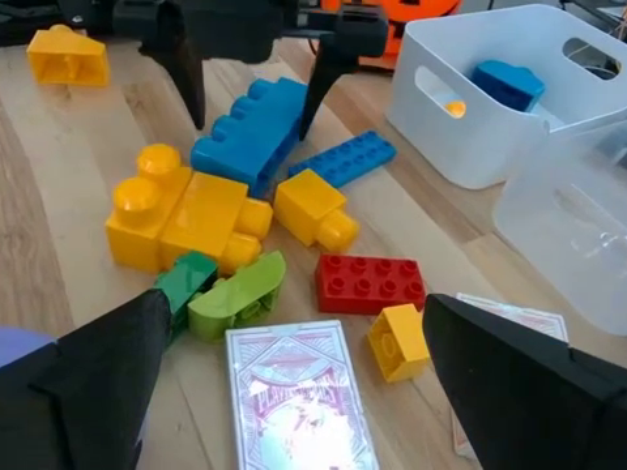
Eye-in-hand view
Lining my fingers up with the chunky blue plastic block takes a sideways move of 13 mm to the left.
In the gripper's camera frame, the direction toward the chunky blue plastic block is up.
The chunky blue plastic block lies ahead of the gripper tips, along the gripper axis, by 235 mm.
